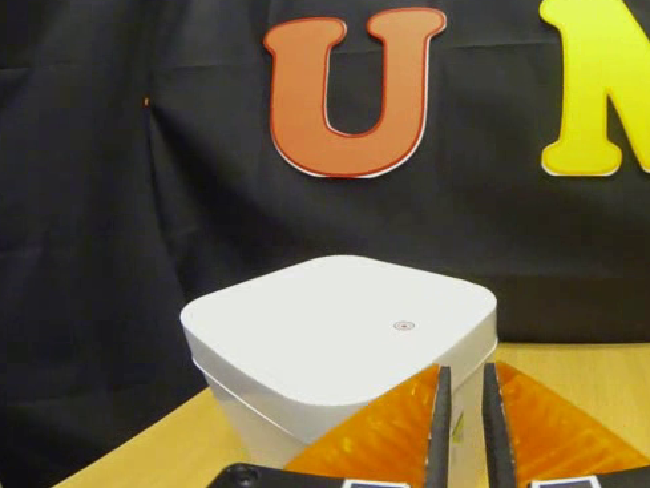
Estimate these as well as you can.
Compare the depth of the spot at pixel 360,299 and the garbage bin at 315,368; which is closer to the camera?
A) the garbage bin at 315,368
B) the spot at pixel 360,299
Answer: A
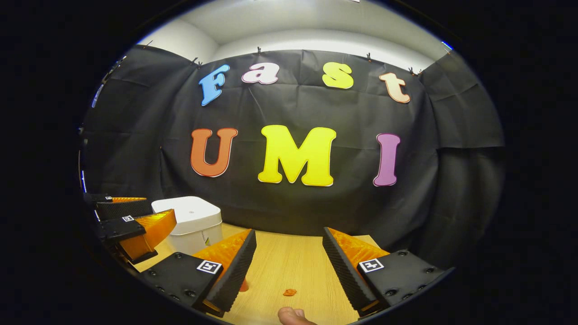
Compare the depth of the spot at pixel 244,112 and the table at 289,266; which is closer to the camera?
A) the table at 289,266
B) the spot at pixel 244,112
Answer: A
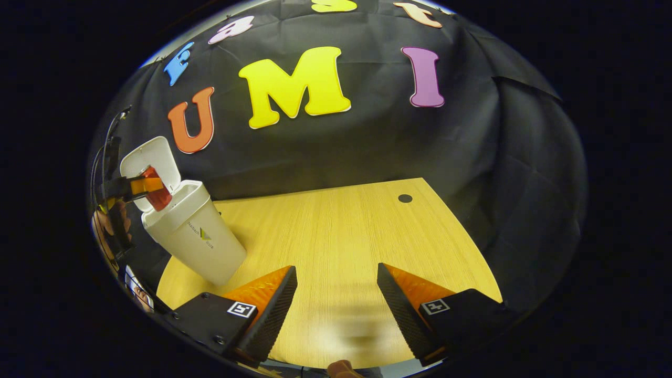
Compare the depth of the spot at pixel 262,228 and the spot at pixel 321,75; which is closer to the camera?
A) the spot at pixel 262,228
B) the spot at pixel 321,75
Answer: B
